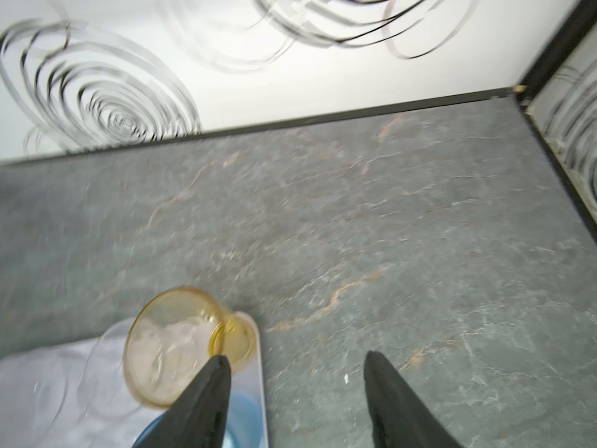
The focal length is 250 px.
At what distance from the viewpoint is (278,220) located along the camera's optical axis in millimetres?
395

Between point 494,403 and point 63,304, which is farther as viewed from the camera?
point 63,304

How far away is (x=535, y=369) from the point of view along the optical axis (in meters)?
0.283

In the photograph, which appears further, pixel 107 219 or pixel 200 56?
pixel 107 219

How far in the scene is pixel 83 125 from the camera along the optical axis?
497 millimetres

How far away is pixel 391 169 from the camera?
1.335 feet

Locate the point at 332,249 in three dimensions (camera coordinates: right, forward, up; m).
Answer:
(0.048, 0.365, -0.035)

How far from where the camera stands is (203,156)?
0.466m

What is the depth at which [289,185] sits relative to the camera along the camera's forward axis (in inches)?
16.47

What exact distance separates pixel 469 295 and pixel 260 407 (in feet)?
0.933

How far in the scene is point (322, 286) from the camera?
0.346 metres

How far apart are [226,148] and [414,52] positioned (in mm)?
354

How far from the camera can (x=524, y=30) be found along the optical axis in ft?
1.264

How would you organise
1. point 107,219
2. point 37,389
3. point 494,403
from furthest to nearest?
point 107,219, point 37,389, point 494,403

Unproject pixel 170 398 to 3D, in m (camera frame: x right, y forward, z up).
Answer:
(-0.096, 0.187, -0.122)

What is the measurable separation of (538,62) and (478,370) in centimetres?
47.0

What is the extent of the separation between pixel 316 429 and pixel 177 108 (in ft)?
1.741
